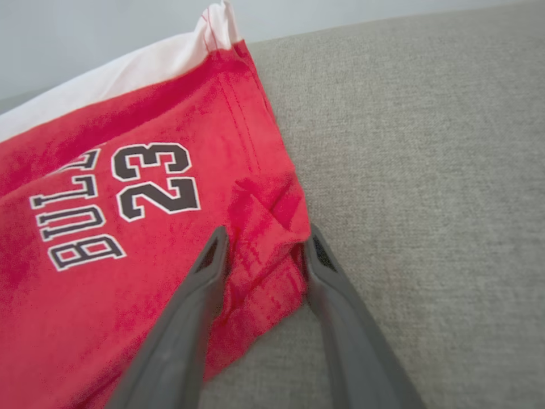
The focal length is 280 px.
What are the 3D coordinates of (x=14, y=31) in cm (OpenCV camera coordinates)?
(-32.5, -21.8, 33.4)

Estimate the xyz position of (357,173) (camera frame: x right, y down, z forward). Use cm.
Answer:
(3.9, -1.4, 12.9)

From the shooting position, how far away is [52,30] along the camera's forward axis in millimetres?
333

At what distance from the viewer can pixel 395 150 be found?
0.427 feet

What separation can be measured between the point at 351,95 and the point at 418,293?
0.353 feet

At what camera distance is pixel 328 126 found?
0.147m

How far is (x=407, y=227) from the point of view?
0.112 metres

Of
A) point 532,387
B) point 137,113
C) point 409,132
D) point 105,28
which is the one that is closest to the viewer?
point 532,387

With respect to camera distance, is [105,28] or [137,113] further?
[105,28]

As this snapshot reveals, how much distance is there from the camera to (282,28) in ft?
1.044

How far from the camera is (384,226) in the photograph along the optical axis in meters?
0.114

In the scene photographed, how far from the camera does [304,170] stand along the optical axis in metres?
0.134

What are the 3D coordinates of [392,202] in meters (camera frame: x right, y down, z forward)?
(0.051, -0.001, 0.118)

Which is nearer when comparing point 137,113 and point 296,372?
point 296,372

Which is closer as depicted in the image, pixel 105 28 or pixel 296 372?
pixel 296 372

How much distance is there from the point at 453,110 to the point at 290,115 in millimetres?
82

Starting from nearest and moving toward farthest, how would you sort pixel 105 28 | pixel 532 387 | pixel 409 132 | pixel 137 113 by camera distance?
1. pixel 532 387
2. pixel 409 132
3. pixel 137 113
4. pixel 105 28

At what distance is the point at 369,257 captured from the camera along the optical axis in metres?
0.109

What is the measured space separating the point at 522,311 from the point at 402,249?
0.042 meters

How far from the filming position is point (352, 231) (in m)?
0.115

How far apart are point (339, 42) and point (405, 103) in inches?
2.74

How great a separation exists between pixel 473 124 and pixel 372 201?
0.063m
